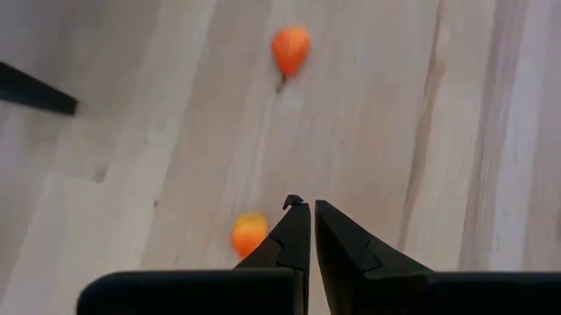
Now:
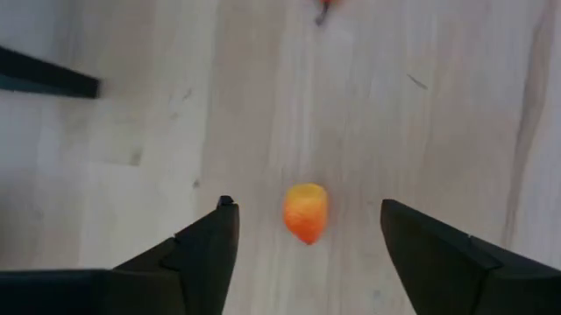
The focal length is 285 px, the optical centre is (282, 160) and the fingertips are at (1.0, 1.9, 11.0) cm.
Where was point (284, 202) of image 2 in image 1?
[232, 226]
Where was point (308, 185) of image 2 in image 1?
[254, 215]
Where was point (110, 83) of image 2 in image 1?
[87, 105]
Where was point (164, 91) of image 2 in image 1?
[138, 121]
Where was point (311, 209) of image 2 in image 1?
[254, 233]
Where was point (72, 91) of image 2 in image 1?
[53, 107]
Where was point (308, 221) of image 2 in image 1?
[252, 242]
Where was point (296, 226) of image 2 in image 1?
[240, 245]
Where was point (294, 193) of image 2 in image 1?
[242, 220]
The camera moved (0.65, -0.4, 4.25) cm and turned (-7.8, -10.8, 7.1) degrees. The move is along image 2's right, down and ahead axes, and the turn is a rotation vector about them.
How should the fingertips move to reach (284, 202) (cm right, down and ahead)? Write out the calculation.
Match in image 1: (232, 226)
Lens distortion: small
Corrected for the turn = (232, 226) rotated by (7.8, 10.8, -7.1) degrees = (293, 188)
Shift in y = 188 − 202 = -14 px
Pixels from centre = 188 − 160 = 28 px
Depth = (focal length × move down − pixels from centre × move ahead) ÷ shift = (285 × (-0.4) − 28 × 4.25) ÷ (-14) = (-114 − 119) ÷ (-14) = -233 ÷ (-14) = 16.6 cm
Right of the camera = (x − centre x) × depth ÷ focal length = (284 − 282) × 16.6 ÷ 285 = 0.1 cm
Down from the camera = (y − centre y) × depth ÷ focal length = (202 − 160) × 16.6 ÷ 285 = 2.4 cm
From the fingertips = (right, down, depth) − fingertips = (0.1, 2.4, 16.6) − (1.0, 1.9, 11.0) = (-0.9, 0.5, 5.6) cm
Would closing now pinch that exact spot? no
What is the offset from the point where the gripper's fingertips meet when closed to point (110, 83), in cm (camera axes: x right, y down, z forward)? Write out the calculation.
Match in image 1: (87, 105)
Lens distortion: small
Corrected for the turn = (87, 105) rotated by (7.8, 10.8, -7.1) degrees = (146, 91)
Shift in x = 146 − 110 = 36 px
Pixels from centre = 146 − 282 = -136 px
Depth = (focal length × move right − pixels from centre × move ahead) ÷ shift = (285 × 0.65 − (-136) × 4.25) ÷ 36 = (185.25 − (-578)) ÷ 36 = 763.25 ÷ 36 = 21.2 cm
Right of the camera ≈ -13.0 cm
Down from the camera ≈ -5.8 cm
From the fingertips = (right, down, depth) − fingertips = (-13.0, -5.8, 21.2) − (1.0, 1.9, 11.0) = (-14.0, -7.7, 10.2) cm
Would closing now pinch that exact spot? no
